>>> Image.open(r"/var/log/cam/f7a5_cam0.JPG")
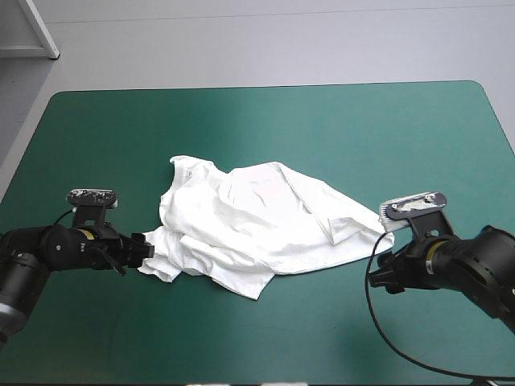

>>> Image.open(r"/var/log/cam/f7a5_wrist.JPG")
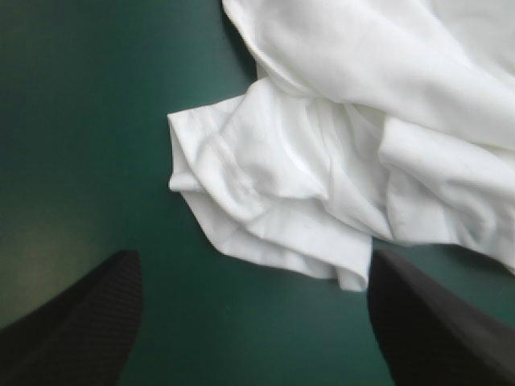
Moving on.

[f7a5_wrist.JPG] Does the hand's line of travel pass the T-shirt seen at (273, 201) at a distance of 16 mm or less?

no

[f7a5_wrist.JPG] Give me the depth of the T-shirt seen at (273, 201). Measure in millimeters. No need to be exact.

239 mm

